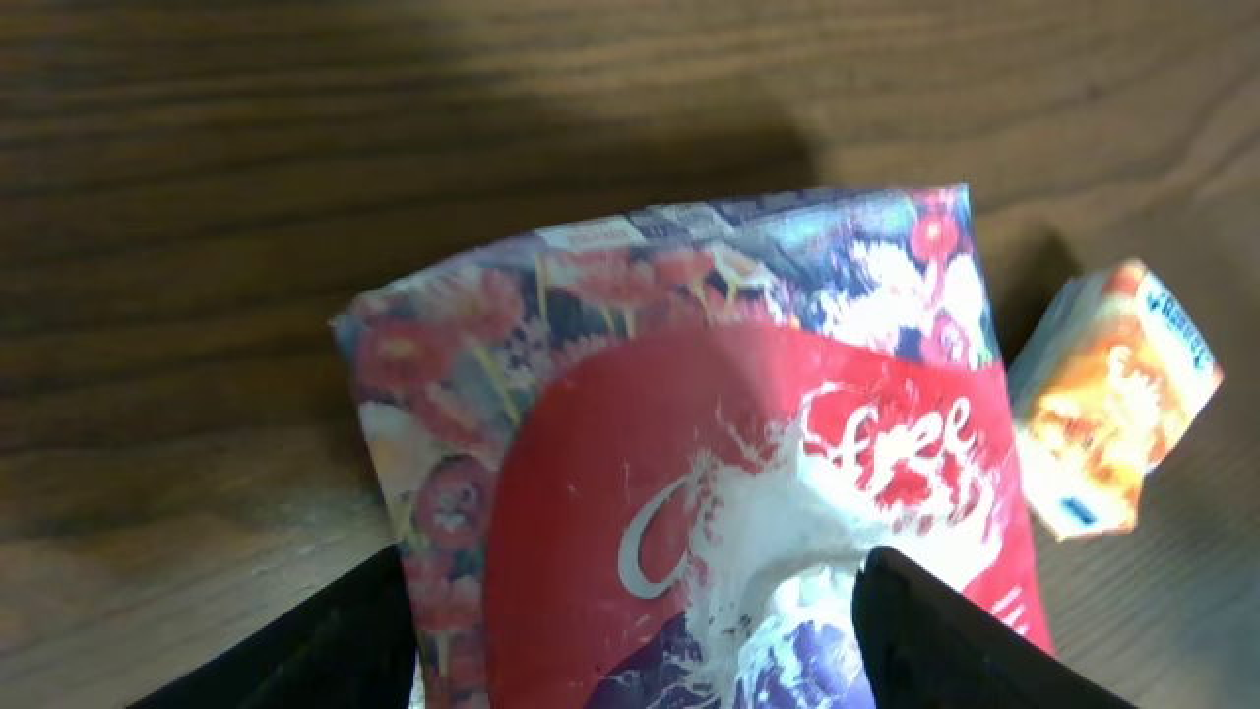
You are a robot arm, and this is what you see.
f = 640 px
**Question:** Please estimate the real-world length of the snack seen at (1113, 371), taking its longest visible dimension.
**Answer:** about 0.075 m

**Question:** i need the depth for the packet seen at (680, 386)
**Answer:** about 0.093 m

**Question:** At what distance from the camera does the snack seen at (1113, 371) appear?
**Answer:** about 0.176 m

